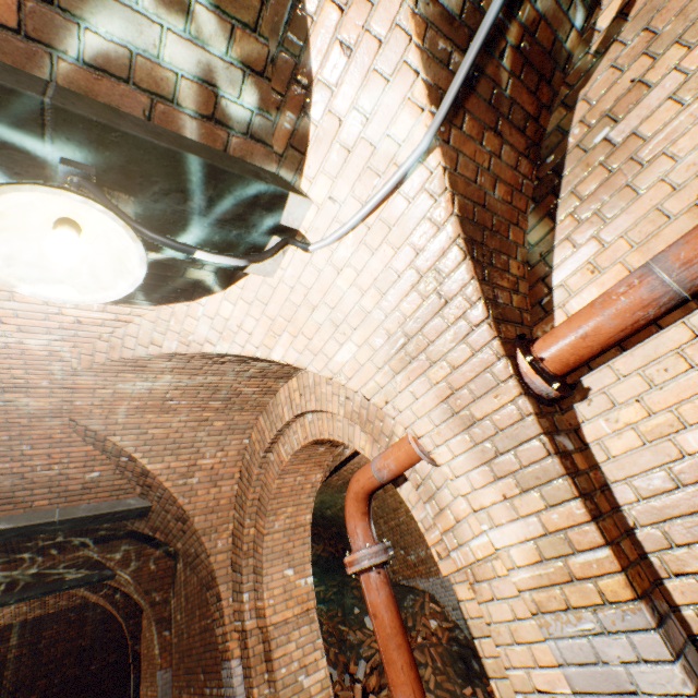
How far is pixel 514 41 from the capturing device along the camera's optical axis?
1635 mm

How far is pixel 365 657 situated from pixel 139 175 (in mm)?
9185

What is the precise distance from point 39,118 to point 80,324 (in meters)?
1.64

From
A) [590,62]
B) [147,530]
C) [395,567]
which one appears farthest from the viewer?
[395,567]

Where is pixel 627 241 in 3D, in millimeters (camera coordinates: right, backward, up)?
(1277, -1600, 492)

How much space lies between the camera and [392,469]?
2.44m

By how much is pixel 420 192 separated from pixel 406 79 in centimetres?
44

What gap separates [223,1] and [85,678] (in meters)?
15.5

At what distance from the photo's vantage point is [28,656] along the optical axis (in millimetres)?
9727

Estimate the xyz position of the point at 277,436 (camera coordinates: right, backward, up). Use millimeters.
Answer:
(-869, -4246, -1068)

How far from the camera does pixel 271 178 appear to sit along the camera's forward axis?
5.69 ft

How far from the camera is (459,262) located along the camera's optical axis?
65.6 inches

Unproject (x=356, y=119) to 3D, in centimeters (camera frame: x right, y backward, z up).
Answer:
(3, -157, 103)

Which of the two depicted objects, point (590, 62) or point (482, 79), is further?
point (590, 62)

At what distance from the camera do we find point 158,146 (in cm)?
142

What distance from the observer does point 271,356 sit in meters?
2.56

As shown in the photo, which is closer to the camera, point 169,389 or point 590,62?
point 590,62

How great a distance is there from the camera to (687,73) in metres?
1.48

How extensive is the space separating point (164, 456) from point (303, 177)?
3.93 meters

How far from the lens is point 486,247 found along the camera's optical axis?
1748mm

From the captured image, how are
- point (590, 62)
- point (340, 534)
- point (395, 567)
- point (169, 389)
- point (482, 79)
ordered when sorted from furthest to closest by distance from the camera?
1. point (340, 534)
2. point (395, 567)
3. point (169, 389)
4. point (590, 62)
5. point (482, 79)

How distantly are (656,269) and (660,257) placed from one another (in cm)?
5

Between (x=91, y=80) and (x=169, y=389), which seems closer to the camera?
(x=91, y=80)
